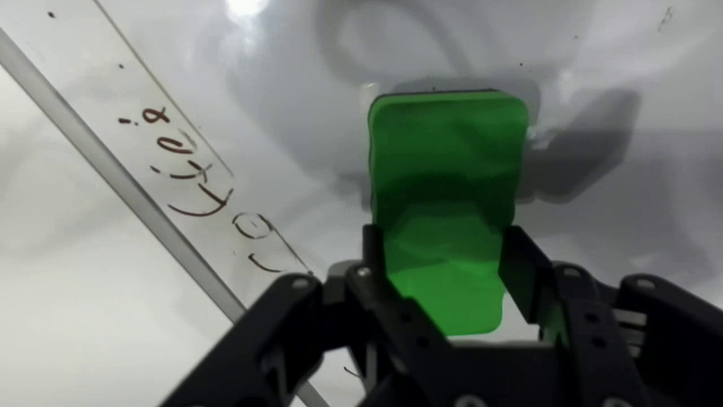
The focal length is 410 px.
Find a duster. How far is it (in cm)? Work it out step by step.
Position in the image: (449, 129)
Edges: (373, 214), (514, 212)
Apparent size = √((514 − 373)² + (214 − 212)²) = 141 px
True size ≈ 5.4 cm
Distance = focal length × true size / apparent size = 410 × 5.4 / 141 = 15.7 cm
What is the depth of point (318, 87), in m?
0.174
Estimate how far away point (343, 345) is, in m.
0.122
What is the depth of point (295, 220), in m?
0.206
